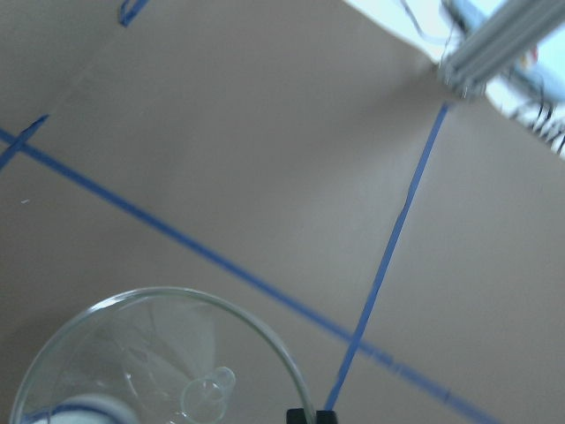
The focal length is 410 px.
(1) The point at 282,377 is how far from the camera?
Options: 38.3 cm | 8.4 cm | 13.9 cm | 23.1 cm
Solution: 38.3 cm
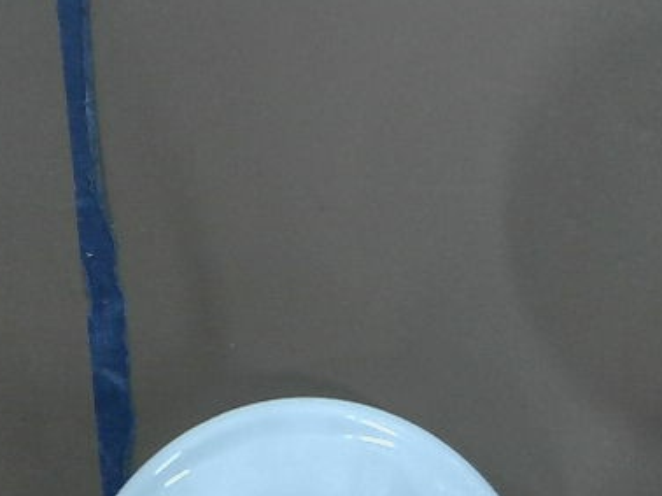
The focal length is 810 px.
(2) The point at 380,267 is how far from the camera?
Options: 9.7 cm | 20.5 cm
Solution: 20.5 cm
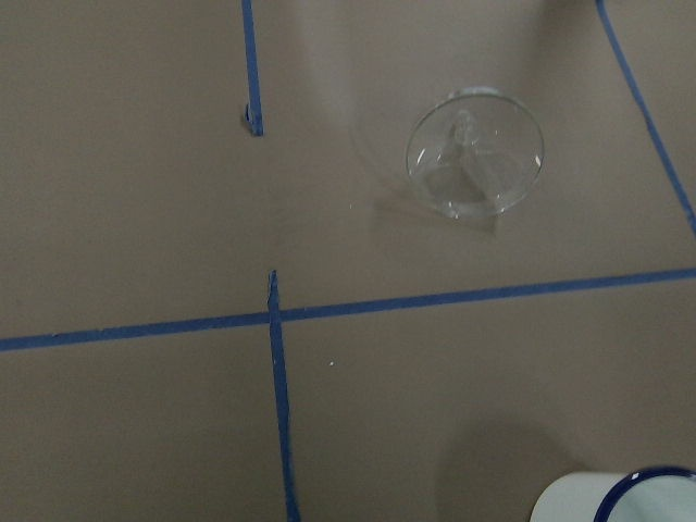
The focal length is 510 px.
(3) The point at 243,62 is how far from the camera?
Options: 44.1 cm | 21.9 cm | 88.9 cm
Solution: 44.1 cm
